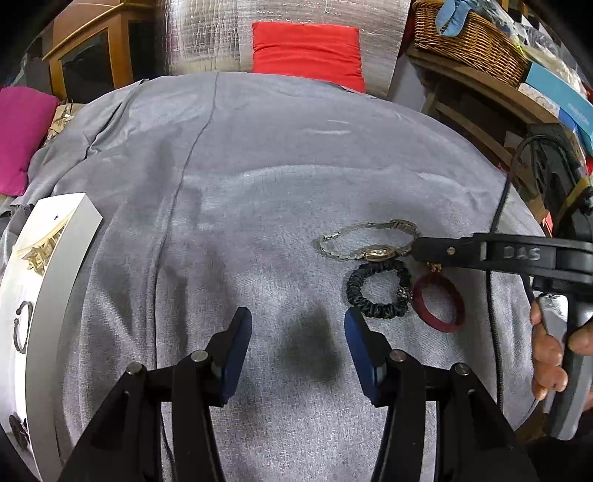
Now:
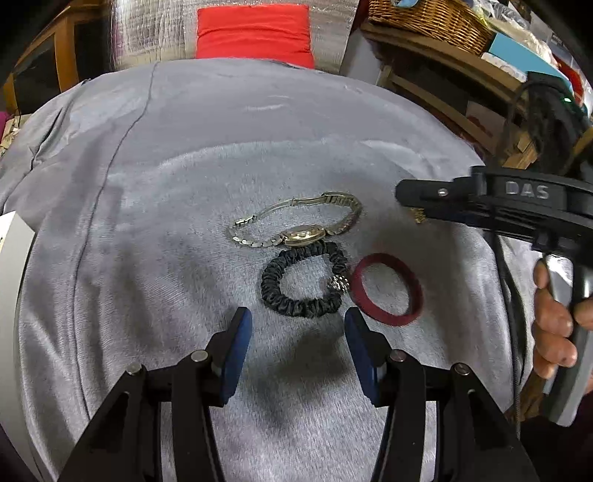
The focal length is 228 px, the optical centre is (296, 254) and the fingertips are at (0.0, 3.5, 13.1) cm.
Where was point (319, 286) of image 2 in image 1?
[389, 295]
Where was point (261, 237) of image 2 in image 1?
[342, 251]
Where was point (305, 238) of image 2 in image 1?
[381, 255]
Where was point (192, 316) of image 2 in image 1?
[287, 311]
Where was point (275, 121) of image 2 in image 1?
[339, 146]
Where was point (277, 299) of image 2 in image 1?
[362, 301]
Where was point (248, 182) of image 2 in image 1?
[327, 203]
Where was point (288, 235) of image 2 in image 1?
[368, 252]
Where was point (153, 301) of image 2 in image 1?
[246, 296]
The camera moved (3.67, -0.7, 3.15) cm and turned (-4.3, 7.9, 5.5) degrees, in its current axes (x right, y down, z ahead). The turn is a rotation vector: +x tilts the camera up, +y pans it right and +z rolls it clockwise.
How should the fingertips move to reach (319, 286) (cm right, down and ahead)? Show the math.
Match in image 1: (389, 295)
Lens distortion: too large to triangulate
Depth by eye ~ 14.2 cm
Right of the camera = (x - centre x) * depth / focal length = (319 - 296) * 14.2 / 228 = 1.4 cm
Down from the camera = (y - centre y) * depth / focal length = (286 - 254) * 14.2 / 228 = 2.0 cm
Offset = (right, down, depth) - fingertips = (1.4, 2.0, 14.2) - (0.0, 3.5, 13.1) = (1.4, -1.5, 1.1) cm
Between the fingers? maybe
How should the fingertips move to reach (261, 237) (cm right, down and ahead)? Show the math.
Match in image 1: (342, 251)
Lens distortion: small
With the camera's turn undone = (342, 251) rotated by (4.3, -7.9, -5.5) degrees = (309, 231)
Parallax in x = 309 - 261 = 48 px
Pixels from centre = 309 - 296 = 13 px
Depth = (focal length * move right - pixels from centre * move ahead) / parallax = (228 * 3.67 - 13 * 3.15) / 48 = (836.76 - 40.95) / 48 = 795.81 / 48 = 16.6 cm
Right of the camera = (x - centre x) * depth / focal length = (261 - 296) * 16.6 / 228 = -2.5 cm
Down from the camera = (y - centre y) * depth / focal length = (237 - 254) * 16.6 / 228 = -1.2 cm
Offset = (right, down, depth) - fingertips = (-2.5, -1.2, 16.6) - (0.0, 3.5, 13.1) = (-2.5, -4.7, 3.5) cm
Between the fingers? no
